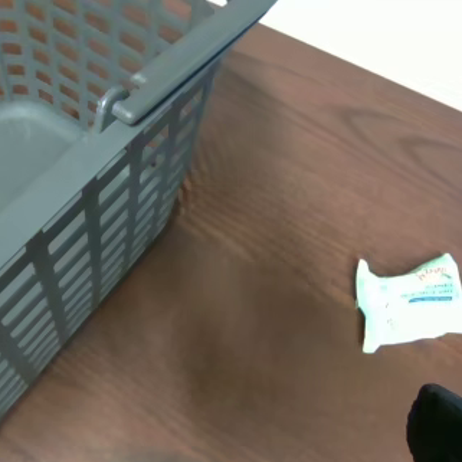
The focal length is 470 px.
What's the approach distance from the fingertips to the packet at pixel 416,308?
29.2 centimeters
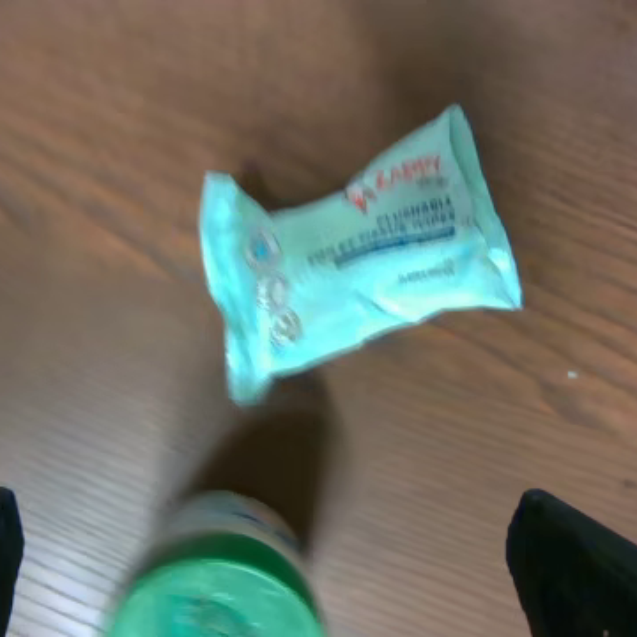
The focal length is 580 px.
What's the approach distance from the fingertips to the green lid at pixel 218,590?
3.1 centimeters
